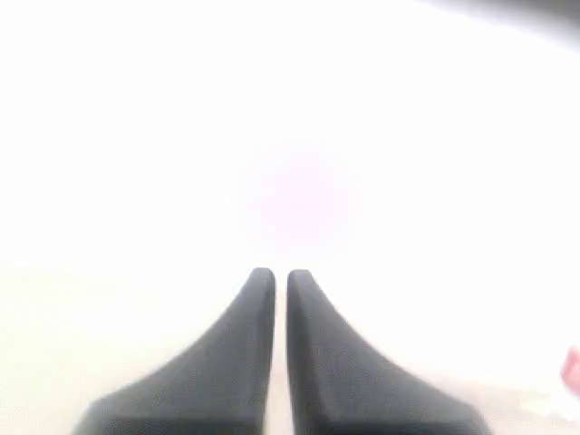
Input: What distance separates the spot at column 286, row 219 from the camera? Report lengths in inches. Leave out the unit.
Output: 28.0
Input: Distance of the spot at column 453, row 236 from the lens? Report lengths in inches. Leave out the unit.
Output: 29.9
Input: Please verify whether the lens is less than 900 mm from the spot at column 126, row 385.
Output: Yes.
